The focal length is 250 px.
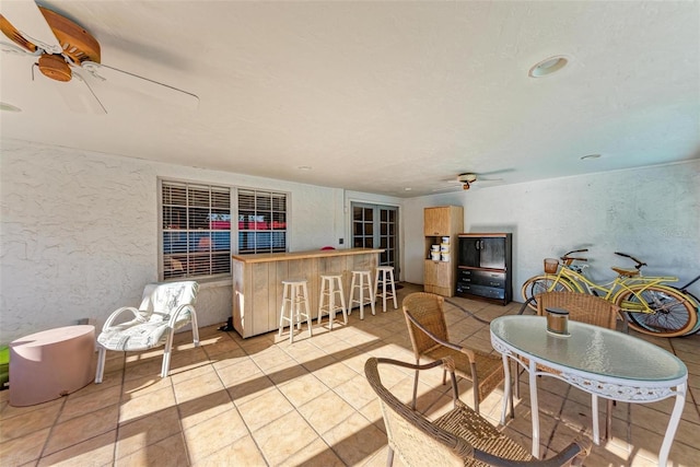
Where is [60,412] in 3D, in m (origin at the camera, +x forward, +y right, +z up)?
(1.98, -2.33, -1.44)

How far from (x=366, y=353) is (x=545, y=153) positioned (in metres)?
3.23

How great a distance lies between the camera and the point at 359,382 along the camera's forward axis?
2369 millimetres

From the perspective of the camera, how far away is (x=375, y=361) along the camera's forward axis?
1.19m

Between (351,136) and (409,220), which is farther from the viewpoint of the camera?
(409,220)

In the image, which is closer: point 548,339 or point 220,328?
point 548,339

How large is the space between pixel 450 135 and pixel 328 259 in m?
2.67

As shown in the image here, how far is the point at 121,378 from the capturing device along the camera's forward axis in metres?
2.44

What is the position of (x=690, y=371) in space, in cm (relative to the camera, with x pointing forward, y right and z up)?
(252, 349, -141)

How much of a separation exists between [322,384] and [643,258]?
5045 millimetres

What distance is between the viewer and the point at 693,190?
3383 millimetres

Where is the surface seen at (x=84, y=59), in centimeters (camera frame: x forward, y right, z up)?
(127, -137, 90)

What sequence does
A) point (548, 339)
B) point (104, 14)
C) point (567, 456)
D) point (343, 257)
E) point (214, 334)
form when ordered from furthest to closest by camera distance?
1. point (343, 257)
2. point (214, 334)
3. point (548, 339)
4. point (104, 14)
5. point (567, 456)

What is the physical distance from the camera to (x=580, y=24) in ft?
3.62

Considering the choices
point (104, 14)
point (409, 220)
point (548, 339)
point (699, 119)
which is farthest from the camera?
point (409, 220)

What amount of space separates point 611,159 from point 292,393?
15.6ft

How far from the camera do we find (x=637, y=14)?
1.05 metres

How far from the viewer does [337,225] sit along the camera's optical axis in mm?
5395

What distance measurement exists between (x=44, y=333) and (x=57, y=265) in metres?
0.84

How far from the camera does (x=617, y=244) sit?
155 inches

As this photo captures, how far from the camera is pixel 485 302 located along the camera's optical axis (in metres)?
5.00

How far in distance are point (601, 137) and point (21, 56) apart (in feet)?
14.4
